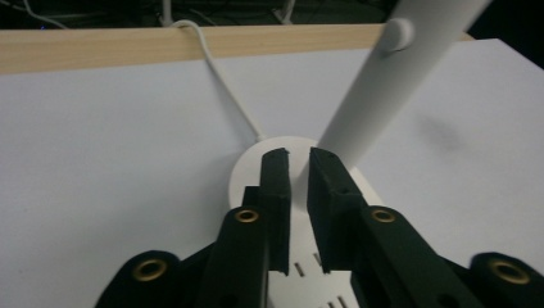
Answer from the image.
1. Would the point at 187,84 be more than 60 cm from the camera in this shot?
no
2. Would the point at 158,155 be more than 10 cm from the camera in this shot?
yes
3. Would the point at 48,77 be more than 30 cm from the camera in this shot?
no
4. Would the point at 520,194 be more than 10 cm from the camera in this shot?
yes
